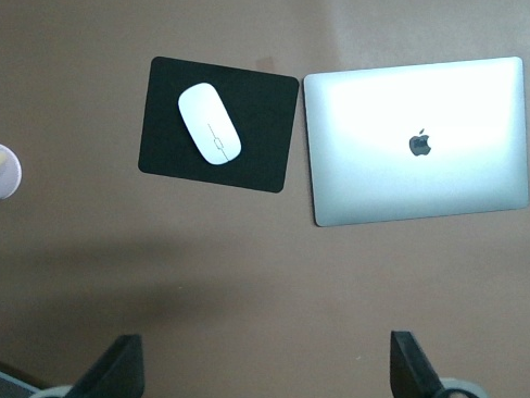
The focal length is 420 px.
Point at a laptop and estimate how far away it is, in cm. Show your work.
Position in the image: (424, 140)
Endpoints: (310, 151), (525, 132)
Apparent size = √((525 - 310)² + (151 - 132)²) = 216 px
True size ≈ 30.3 cm
Distance = focal length · true size / apparent size = 420 · 30.3 / 216 = 58.9 cm
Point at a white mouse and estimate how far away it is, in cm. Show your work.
Position in the image: (203, 113)
Endpoints: (191, 87), (227, 161)
Apparent size = √((227 - 191)² + (161 - 87)²) = 82 px
True size ≈ 11.1 cm
Distance = focal length · true size / apparent size = 420 · 11.1 / 82 = 56.9 cm
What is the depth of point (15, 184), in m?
0.587
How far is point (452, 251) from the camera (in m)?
0.603
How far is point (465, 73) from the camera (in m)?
0.578
